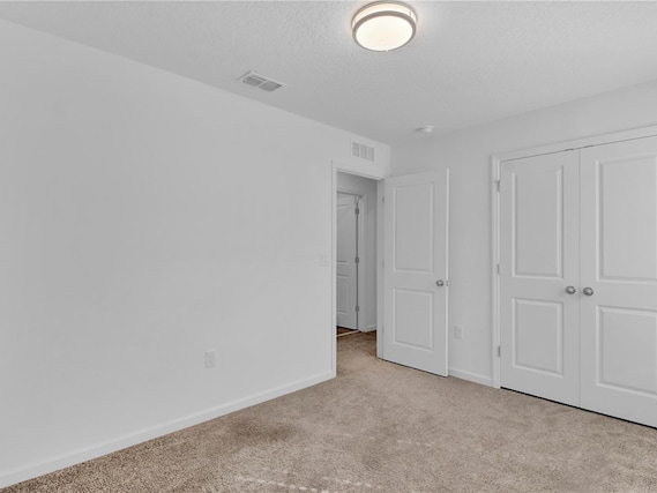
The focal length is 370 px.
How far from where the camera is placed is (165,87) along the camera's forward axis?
2.60 metres

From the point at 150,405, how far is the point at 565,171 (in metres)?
3.52

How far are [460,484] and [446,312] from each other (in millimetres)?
1875

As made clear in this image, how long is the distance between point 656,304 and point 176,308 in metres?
3.35

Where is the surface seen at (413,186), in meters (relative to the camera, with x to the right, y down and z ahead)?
(0.91, -0.64, 3.94)

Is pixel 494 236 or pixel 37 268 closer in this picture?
pixel 37 268

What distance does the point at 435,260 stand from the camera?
3750mm

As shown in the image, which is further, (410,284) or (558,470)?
(410,284)

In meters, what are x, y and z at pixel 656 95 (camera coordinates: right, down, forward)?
(2.32, -1.07, 2.57)

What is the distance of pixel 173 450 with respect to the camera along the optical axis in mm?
2333

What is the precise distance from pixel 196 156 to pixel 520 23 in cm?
218

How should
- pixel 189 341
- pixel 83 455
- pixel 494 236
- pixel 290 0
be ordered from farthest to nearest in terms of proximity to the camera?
pixel 494 236 > pixel 189 341 > pixel 83 455 > pixel 290 0

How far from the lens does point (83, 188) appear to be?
2.27 m

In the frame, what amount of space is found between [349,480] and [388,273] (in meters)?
2.44

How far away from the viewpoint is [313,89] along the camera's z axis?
111 inches

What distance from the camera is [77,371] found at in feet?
7.31

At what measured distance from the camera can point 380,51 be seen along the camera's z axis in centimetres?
216

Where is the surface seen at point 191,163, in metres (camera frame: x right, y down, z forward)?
(-0.98, -0.59, 2.71)

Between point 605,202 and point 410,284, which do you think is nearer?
point 605,202

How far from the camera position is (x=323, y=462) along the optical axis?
2.18 metres

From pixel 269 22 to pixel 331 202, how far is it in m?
1.84

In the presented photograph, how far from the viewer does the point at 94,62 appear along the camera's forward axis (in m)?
2.31

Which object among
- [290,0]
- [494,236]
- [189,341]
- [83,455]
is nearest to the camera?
[290,0]
